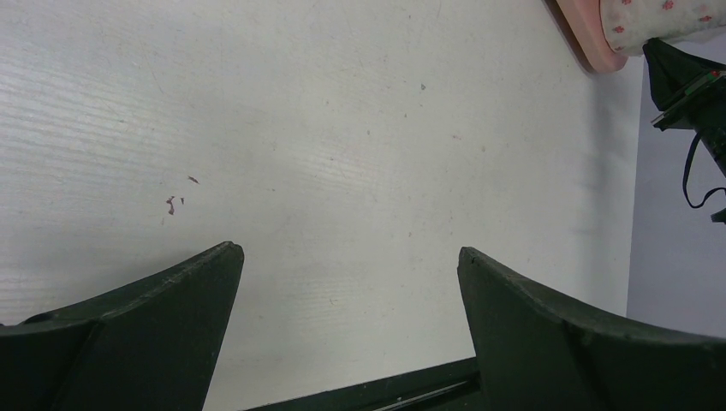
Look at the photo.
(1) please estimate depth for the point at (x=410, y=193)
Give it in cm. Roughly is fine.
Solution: 28 cm.
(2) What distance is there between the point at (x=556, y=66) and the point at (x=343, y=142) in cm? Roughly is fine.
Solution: 33 cm.
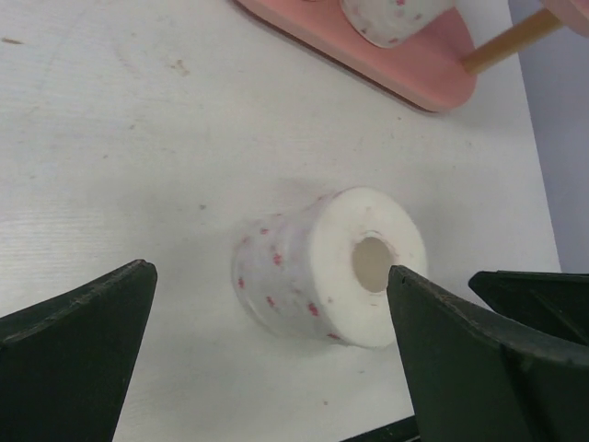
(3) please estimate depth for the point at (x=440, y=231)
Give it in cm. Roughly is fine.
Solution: 49 cm.
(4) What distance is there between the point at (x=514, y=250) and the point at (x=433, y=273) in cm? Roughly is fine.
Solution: 18 cm.
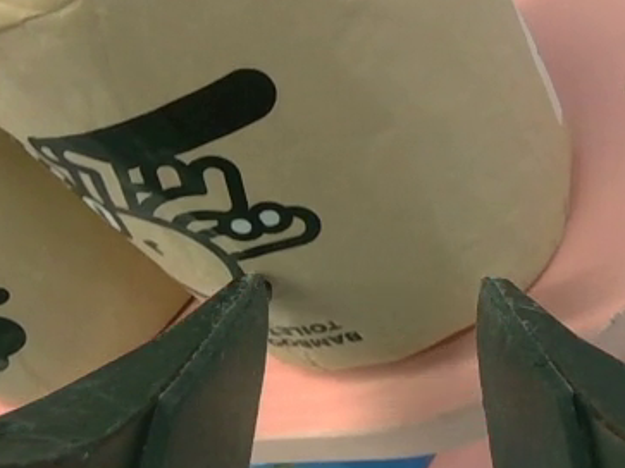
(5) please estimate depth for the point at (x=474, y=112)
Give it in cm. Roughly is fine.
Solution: 14 cm.
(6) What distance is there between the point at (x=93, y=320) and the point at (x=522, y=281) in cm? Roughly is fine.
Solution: 12 cm.
